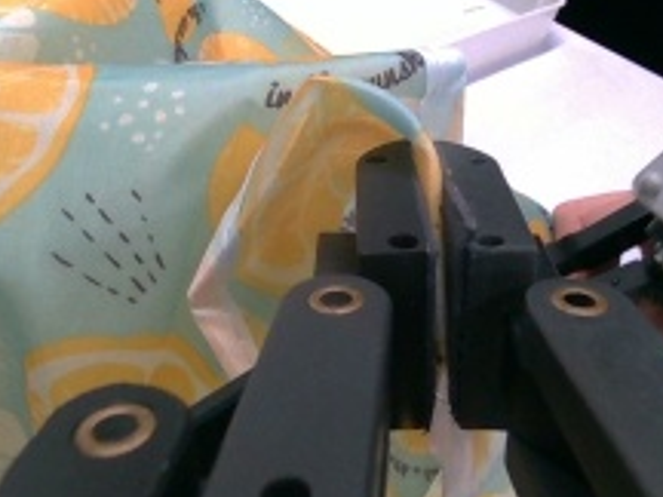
[request] Is pixel (406, 4) nearer to the camera than pixel (609, 406), or the other way round? Format: JSON
[reply] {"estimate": "pixel (609, 406)"}
[request] Judging from the image, how far is pixel (351, 394) from pixel (121, 427) in cm? Format: JSON
[reply] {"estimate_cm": 2.2}
[request] Report the point-to-point distance between pixel (609, 406) and pixel (299, 409). Give it in cm. Format: JSON
[reply] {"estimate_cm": 2.8}
[request] i need the depth for pixel (299, 409)
Give it in cm. Format: JSON
[reply] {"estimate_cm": 6.2}
[request] How far does pixel (351, 394) lie from the point of view of this shot in cm? Format: JSON
[reply] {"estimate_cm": 6.4}
[request] So is pixel (612, 406) further from the camera than 14 cm, would you say? Format: JSON
[reply] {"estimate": false}
